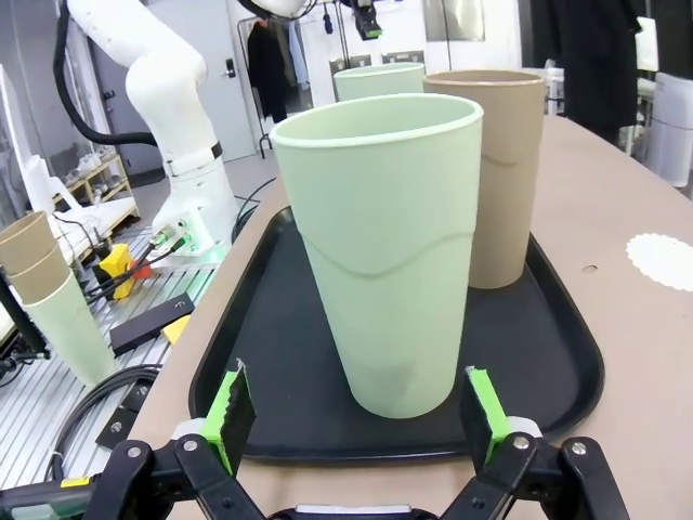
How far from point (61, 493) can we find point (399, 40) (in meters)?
3.990

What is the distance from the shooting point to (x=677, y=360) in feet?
0.658

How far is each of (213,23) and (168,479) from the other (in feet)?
13.853

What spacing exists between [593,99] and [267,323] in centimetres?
205.9

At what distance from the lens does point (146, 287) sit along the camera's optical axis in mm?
665

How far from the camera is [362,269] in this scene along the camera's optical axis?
150mm

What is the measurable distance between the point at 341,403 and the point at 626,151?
118.61 inches

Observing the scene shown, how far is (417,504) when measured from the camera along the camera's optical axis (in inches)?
6.71

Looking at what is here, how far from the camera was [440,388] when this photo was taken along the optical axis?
0.207 metres

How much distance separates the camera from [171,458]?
8.9cm

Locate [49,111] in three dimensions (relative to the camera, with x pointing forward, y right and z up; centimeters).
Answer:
(231.6, -245.5, 129.4)

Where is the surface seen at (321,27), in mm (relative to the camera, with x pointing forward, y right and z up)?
(3266, -296, 2329)

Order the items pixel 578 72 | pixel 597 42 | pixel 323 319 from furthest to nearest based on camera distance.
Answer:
1. pixel 578 72
2. pixel 597 42
3. pixel 323 319

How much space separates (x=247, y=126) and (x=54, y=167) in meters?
1.982

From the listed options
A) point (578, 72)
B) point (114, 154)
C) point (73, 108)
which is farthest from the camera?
point (114, 154)

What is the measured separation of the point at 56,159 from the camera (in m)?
2.511

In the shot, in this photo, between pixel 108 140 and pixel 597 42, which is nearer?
pixel 108 140

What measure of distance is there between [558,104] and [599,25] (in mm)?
1053

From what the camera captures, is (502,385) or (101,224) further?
(101,224)

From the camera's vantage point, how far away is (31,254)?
0.359m

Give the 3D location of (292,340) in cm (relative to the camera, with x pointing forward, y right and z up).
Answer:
(27.7, -4.2, -5.0)

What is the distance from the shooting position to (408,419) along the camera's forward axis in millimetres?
210

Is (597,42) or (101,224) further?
(597,42)
